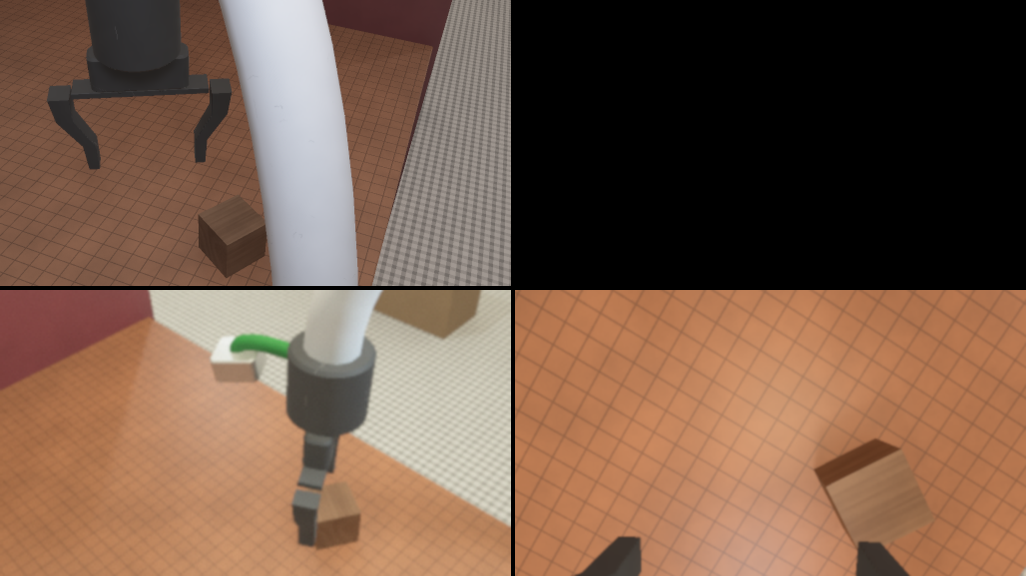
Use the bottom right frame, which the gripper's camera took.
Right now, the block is 4.6in from the gripper tips.
